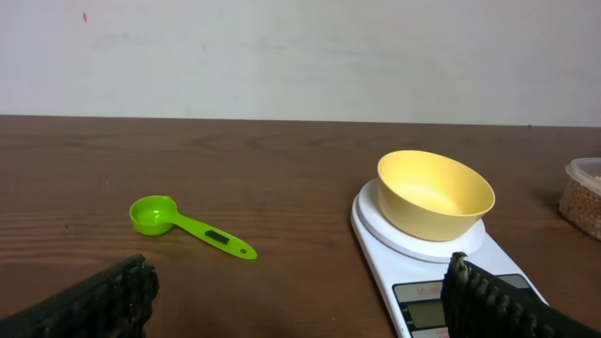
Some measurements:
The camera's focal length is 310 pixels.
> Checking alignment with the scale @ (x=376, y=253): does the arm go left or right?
right
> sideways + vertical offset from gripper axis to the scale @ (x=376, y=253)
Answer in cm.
7.2 centimeters to the right, 13.4 centimeters down
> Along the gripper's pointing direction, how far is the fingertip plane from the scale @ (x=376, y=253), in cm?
16.1 centimeters
